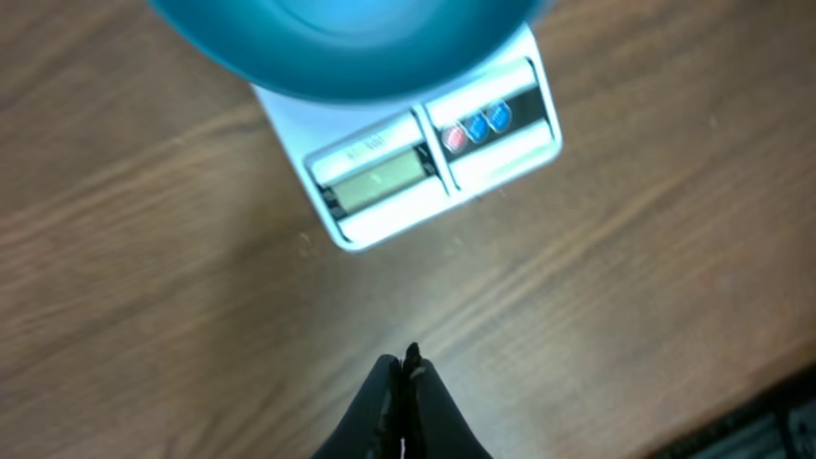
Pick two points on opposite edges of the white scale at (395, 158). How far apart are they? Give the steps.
True span ≈ 15.4 cm
Edge pixels: (296, 171), (552, 103)
Span in pixels = √((552 − 296)² + (171 − 103)²) = 265 px
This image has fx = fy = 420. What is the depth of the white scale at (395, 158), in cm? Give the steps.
Depth = focal length × true span / span in pixels = 420 × 15.4 / 265 = 24.4 cm
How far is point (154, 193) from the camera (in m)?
0.239
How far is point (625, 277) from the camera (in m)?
0.296
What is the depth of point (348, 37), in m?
0.203
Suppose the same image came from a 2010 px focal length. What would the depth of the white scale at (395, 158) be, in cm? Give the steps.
Depth = focal length × true span / span in pixels = 2010 × 15.4 / 265 = 116.8 cm
